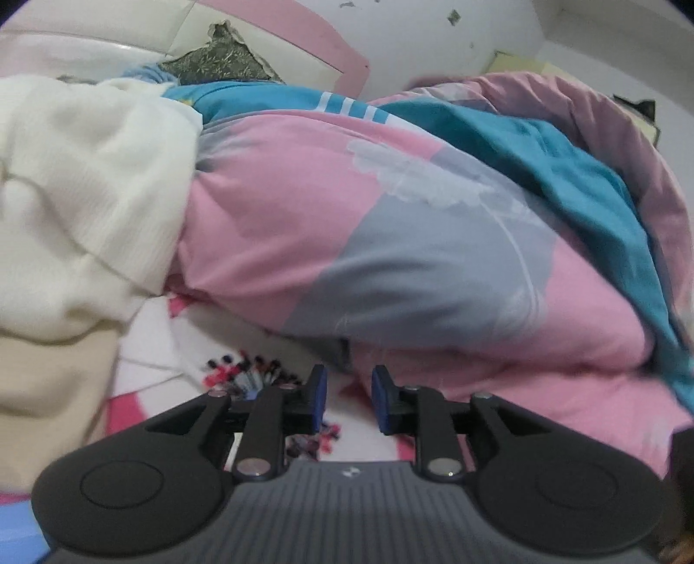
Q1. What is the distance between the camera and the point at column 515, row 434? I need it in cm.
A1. 7.0 centimeters

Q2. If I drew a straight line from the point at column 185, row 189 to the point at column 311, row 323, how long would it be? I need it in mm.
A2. 161 millimeters

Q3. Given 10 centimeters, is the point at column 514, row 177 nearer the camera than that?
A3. no

